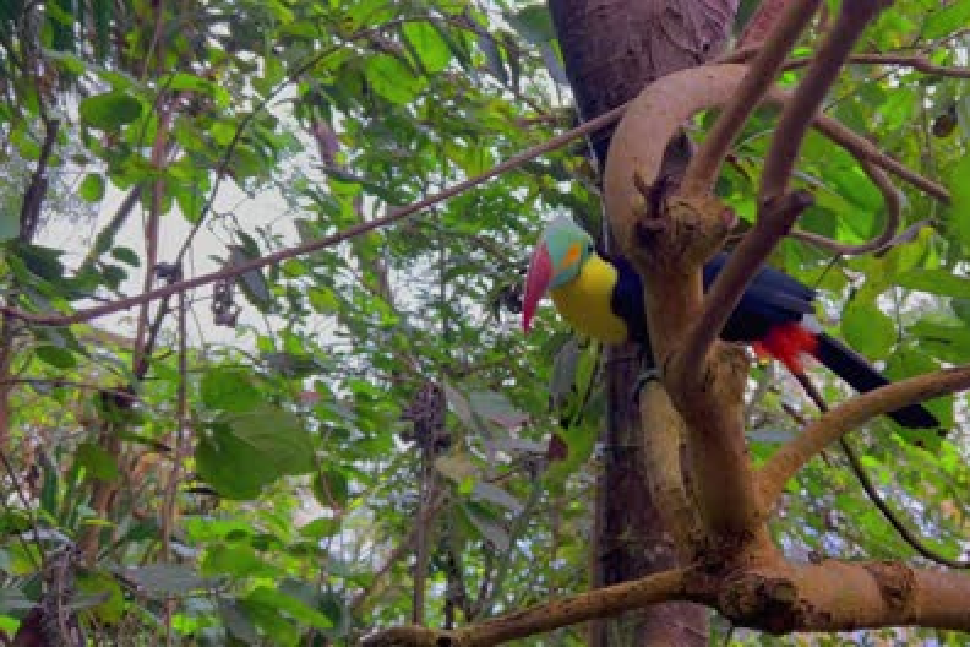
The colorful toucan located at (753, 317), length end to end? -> about 1.6 feet
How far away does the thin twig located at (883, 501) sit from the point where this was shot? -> about 5.8 feet
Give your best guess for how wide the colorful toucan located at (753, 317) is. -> about 0.4 feet
